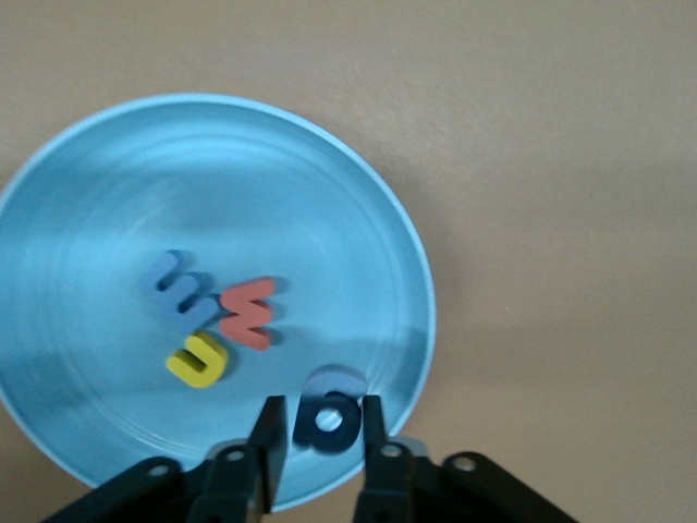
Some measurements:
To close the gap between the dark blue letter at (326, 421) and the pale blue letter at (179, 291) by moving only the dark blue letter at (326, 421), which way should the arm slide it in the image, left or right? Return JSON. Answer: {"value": "left"}
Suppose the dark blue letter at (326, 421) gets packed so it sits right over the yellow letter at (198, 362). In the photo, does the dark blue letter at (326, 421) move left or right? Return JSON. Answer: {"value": "left"}
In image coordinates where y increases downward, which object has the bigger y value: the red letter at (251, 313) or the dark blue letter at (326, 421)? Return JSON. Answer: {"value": "the dark blue letter"}
